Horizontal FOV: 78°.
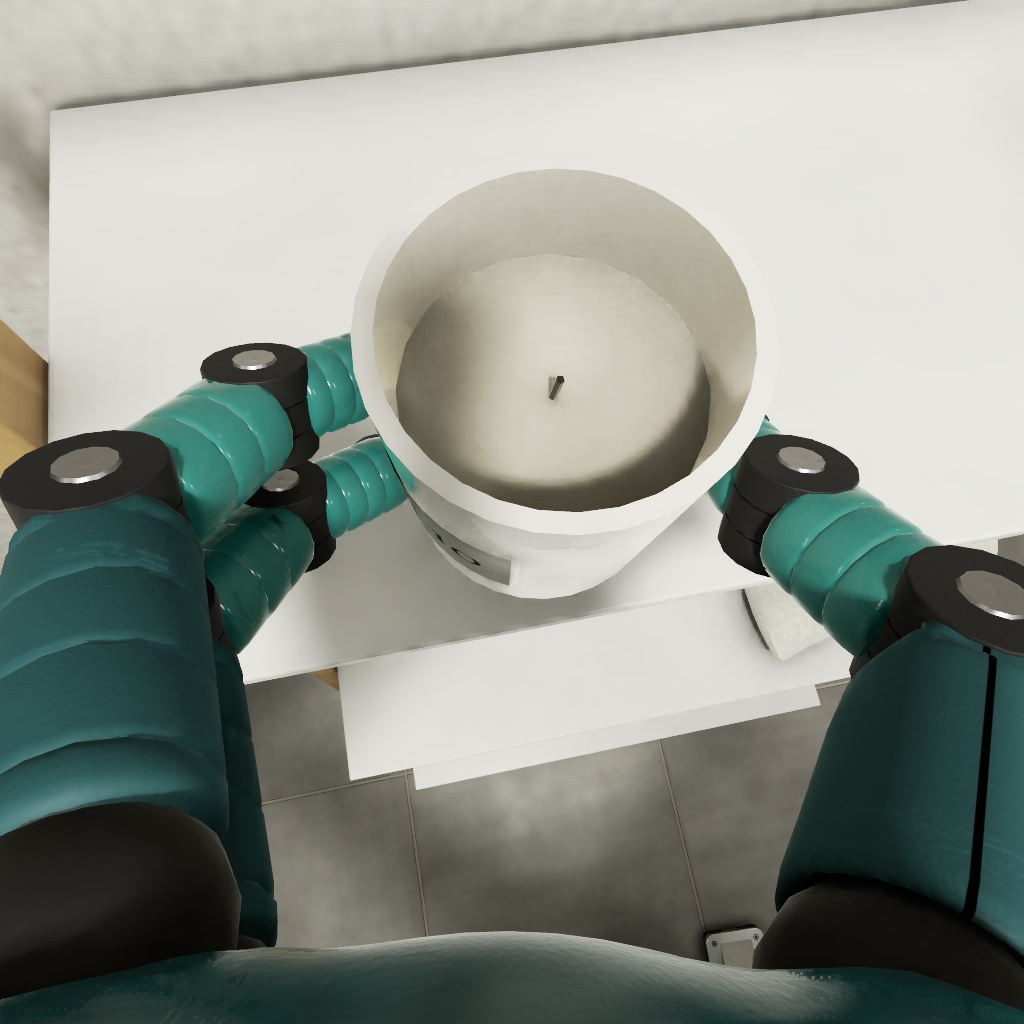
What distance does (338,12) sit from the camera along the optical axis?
0.730 feet

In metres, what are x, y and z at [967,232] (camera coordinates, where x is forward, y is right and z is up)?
(0.229, 0.167, 0.102)

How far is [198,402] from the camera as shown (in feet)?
0.283

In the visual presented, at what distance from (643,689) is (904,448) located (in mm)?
358

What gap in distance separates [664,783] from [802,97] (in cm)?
109.2

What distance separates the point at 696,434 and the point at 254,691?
1.193 meters

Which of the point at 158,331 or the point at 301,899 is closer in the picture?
the point at 158,331

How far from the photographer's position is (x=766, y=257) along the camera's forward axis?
0.732 ft

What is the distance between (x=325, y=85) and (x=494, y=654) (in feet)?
1.332

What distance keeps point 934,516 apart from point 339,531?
18.5cm

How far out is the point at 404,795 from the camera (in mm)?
1094

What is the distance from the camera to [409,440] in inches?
3.26

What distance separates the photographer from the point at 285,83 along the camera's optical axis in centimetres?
23.9

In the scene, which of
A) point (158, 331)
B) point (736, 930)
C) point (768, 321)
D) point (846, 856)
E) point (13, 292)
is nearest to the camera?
point (846, 856)

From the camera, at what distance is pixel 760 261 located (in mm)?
223

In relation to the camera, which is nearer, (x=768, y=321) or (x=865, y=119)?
(x=768, y=321)

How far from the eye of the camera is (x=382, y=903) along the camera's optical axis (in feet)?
3.438

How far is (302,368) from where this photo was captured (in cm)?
9.9

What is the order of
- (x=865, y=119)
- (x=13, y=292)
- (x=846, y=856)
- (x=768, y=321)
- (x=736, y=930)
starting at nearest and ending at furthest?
1. (x=846, y=856)
2. (x=768, y=321)
3. (x=865, y=119)
4. (x=13, y=292)
5. (x=736, y=930)

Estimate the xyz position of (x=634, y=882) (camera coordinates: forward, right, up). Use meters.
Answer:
(1.067, 0.209, -0.633)

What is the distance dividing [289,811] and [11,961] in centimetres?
121.3

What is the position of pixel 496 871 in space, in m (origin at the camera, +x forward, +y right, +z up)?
(1.066, -0.026, -0.613)

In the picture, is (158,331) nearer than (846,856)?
No
